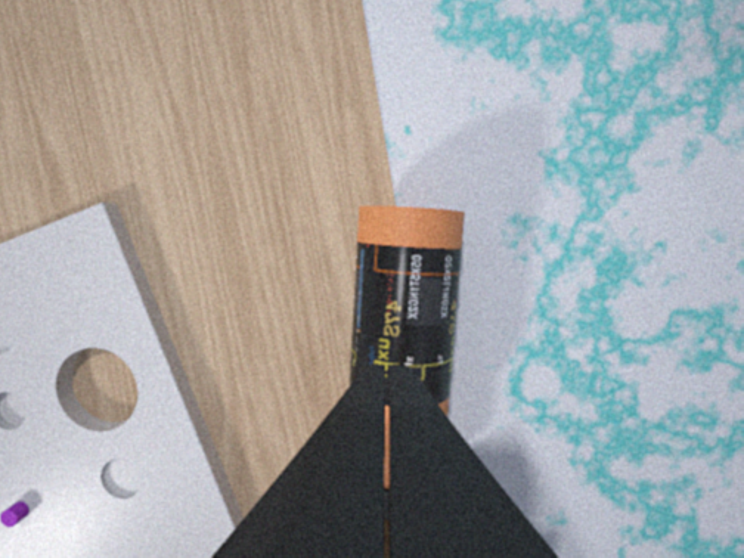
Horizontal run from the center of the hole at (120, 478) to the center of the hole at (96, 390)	1.9 inches
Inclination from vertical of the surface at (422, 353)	69 degrees
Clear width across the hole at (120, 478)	0.9 inches
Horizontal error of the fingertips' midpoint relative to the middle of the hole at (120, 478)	6.6 inches
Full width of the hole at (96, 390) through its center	1.7 inches
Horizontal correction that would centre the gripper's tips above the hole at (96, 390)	6.2 inches
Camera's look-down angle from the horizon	82 degrees
